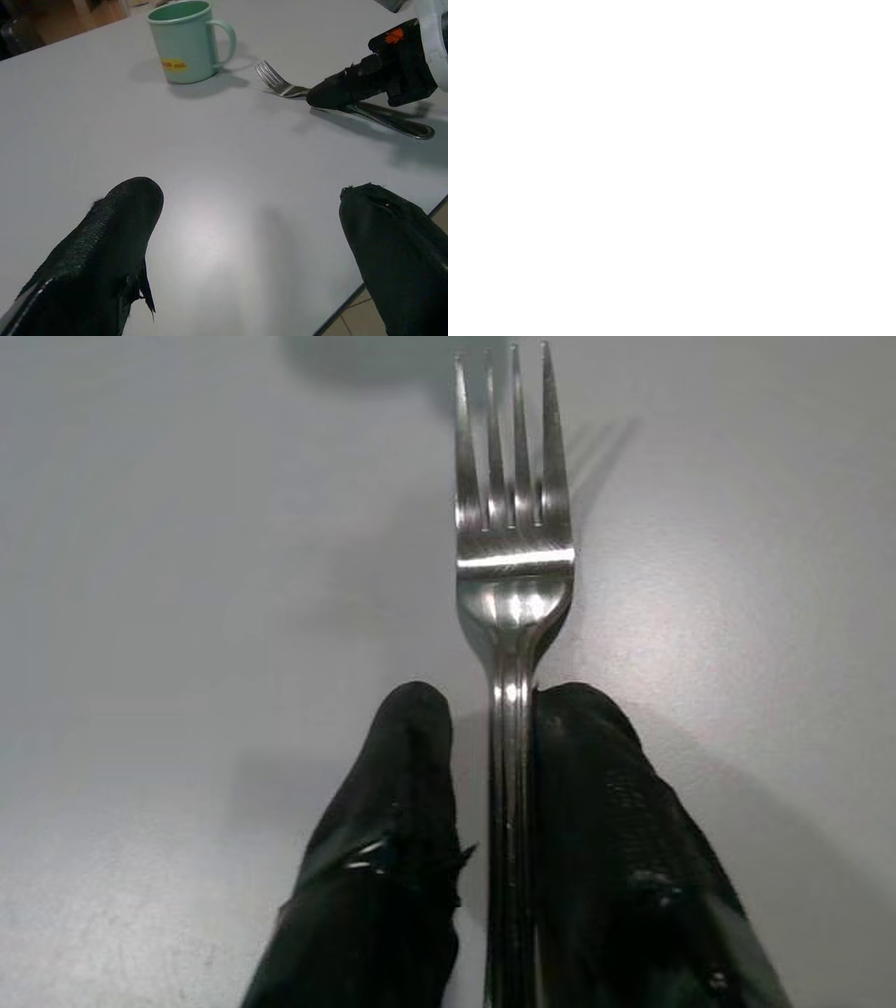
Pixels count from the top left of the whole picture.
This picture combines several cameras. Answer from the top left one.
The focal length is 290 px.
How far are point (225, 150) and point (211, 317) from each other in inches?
5.58

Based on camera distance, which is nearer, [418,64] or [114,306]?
[114,306]

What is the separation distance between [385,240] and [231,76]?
31.6 cm

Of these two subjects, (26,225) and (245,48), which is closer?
(26,225)

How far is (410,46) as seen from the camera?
0.196m

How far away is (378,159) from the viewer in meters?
0.220

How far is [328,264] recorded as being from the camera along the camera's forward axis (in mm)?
171

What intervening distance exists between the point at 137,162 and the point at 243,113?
0.117m

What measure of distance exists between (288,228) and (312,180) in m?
0.048

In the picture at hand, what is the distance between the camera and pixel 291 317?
0.502 feet

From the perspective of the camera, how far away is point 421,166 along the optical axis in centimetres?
20.8

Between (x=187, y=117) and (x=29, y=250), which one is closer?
(x=29, y=250)

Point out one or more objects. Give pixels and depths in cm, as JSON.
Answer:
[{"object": "green mug", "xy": [187, 40], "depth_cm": 32.2}]

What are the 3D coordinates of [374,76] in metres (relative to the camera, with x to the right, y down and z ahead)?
(0.116, -0.072, 0.222)

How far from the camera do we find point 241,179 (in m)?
0.231

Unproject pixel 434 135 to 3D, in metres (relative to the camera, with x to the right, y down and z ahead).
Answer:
(0.165, -0.027, 0.226)

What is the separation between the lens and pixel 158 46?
0.335m

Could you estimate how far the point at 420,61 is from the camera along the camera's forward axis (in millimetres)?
197
